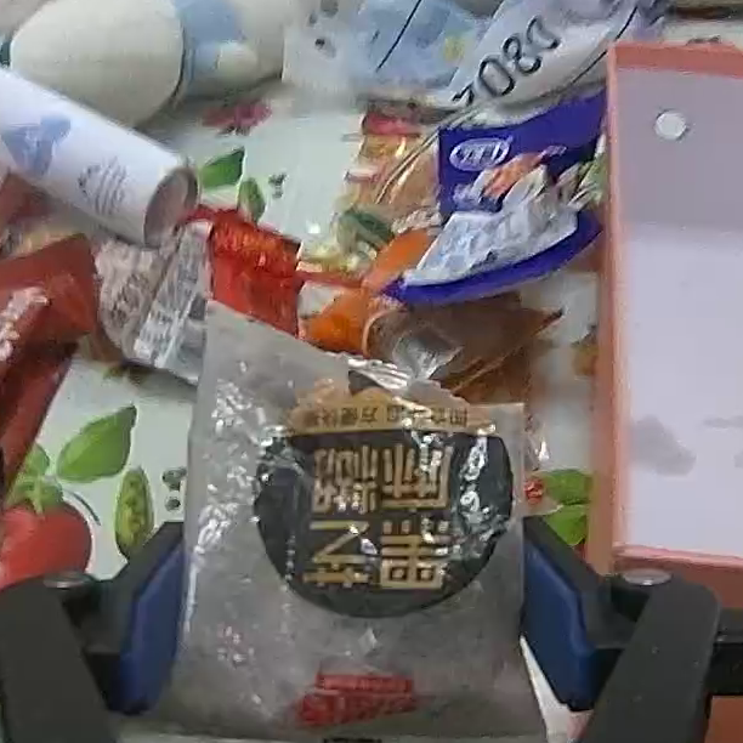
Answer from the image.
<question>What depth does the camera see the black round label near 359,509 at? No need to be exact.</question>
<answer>It's roughly 13 cm from the lens.</answer>
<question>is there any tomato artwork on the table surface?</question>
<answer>Yes, a red tomato is printed on it at the left.</answer>
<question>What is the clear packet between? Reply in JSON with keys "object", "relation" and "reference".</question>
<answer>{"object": "clear packet", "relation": "between", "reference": "gripper jaws"}</answer>
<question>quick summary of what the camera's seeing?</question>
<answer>A gripper is holding a clear plastic packet over a cluttered table with a fruit-and-veg print, with colourful wrappers, a white tube and an orange-edged box or tray around it.</answer>
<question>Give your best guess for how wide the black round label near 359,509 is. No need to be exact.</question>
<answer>Maybe 4 cm.</answer>
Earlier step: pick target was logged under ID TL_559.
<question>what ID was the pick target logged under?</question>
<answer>It was logged under TL_559.</answer>
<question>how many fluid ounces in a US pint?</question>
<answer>A US pint is 16 US fluid ounces.</answer>
